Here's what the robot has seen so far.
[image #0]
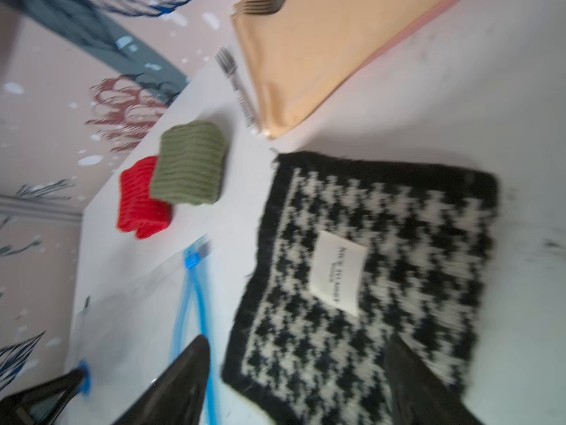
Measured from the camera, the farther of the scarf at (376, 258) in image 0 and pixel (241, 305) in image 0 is pixel (241, 305) in image 0.
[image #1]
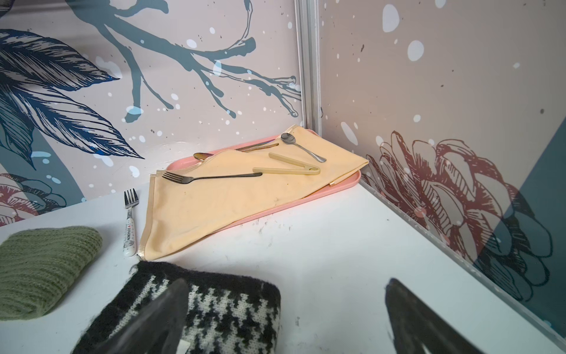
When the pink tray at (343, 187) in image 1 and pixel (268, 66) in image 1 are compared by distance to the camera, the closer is the pink tray at (343, 187) in image 1.
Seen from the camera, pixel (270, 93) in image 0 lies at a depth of 11.2 in.
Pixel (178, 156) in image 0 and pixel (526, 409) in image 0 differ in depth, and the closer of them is pixel (526, 409) in image 0.
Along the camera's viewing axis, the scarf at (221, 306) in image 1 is 7.2 in out.
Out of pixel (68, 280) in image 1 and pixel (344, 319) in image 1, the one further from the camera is pixel (68, 280) in image 1.
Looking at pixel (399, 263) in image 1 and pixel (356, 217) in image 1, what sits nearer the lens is pixel (399, 263) in image 1.
